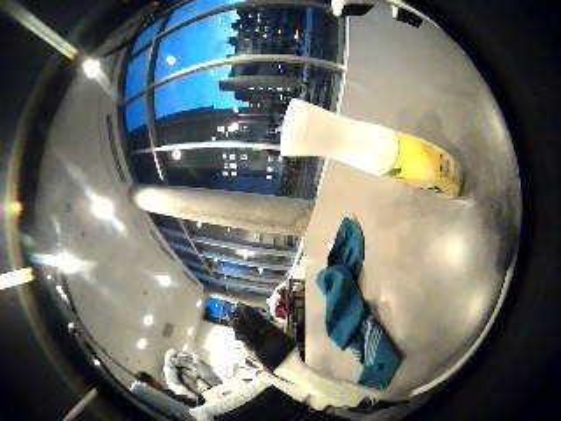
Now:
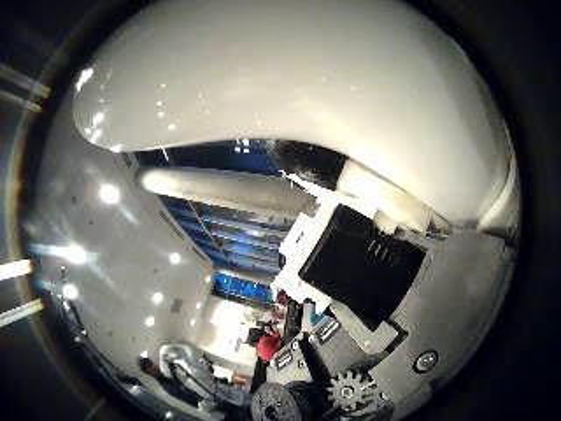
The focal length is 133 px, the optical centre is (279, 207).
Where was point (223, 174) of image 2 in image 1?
[215, 192]
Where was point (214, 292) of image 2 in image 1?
[206, 317]
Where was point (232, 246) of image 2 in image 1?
[223, 268]
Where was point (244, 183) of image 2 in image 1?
[238, 201]
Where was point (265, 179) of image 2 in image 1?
[257, 197]
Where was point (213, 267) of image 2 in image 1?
[204, 291]
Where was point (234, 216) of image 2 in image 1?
[225, 236]
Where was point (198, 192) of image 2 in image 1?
[191, 208]
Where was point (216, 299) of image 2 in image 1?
[208, 324]
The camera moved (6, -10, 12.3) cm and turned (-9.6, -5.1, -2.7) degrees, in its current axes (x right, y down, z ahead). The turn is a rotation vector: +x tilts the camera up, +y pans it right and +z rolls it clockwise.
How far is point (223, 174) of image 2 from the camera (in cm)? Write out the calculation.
Match in image 1: (215, 192)
Lens distortion: small
Corrected for the turn = (215, 192) rotated by (9.6, 5.1, 2.7) degrees = (228, 167)
Disparity in y = 167 - 174 = -7 px, too small to triangulate
Estimated depth: about 185.9 cm
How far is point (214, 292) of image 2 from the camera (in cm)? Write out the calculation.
Match in image 1: (206, 317)
Lens distortion: too large to triangulate
Estimated depth: about 566.7 cm
